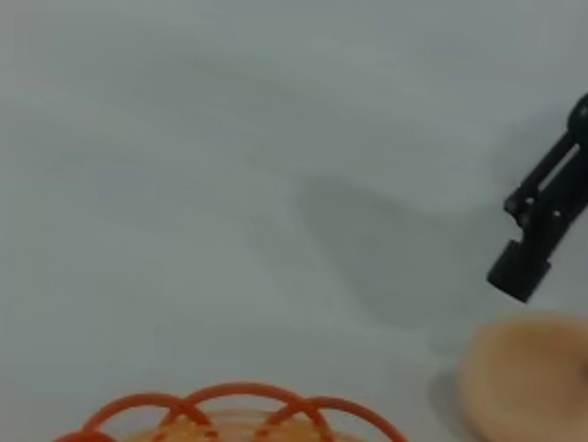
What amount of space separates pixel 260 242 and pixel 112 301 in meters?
0.080

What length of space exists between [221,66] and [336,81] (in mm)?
61

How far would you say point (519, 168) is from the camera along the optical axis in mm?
654

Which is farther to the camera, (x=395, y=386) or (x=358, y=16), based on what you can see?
(x=358, y=16)

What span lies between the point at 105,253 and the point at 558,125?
283mm

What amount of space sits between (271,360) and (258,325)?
2.0 centimetres

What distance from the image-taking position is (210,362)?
48.1 cm

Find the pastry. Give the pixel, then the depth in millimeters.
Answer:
[532, 403], 483 millimeters

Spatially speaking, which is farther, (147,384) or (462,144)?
(462,144)

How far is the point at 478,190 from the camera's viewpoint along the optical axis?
628mm

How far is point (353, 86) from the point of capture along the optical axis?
2.260 feet

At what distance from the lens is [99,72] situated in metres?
0.642

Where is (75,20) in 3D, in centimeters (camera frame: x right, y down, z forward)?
(-11.2, -10.3, 68.2)

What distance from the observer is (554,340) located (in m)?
0.506

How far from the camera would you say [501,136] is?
2.226 feet

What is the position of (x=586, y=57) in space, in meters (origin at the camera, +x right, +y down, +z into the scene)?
(0.167, -0.093, 0.779)

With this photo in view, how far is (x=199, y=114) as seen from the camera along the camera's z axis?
631 millimetres

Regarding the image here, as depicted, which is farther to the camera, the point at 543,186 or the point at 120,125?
the point at 120,125
